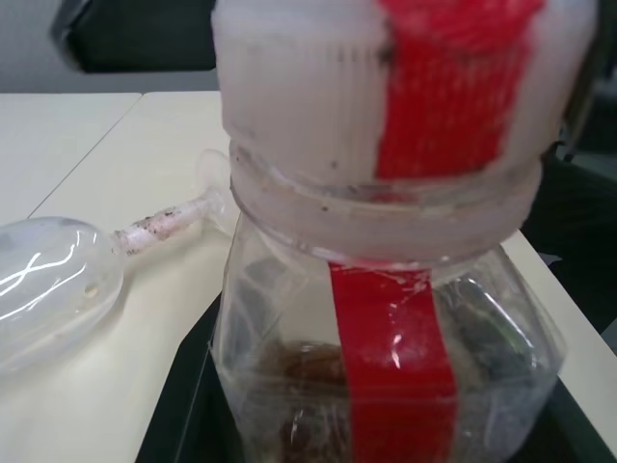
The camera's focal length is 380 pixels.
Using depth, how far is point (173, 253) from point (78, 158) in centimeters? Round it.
About 21 centimeters.
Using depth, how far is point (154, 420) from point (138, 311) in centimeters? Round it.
About 18 centimeters.
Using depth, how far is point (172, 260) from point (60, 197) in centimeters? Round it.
About 15 centimeters.
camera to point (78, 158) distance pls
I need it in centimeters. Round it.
About 38 centimeters.
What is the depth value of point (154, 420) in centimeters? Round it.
About 6 centimeters.
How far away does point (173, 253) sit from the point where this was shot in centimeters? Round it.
About 26 centimeters.
